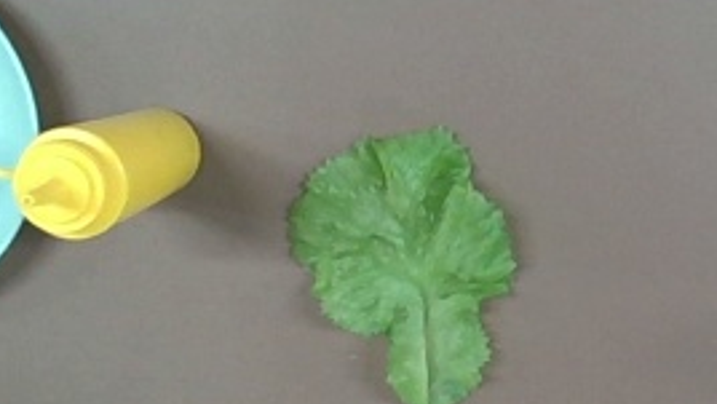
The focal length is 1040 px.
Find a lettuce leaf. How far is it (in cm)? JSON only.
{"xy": [407, 258], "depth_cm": 57.4}
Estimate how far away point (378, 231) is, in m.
0.57
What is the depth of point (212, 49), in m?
0.56
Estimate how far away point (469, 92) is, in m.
0.57
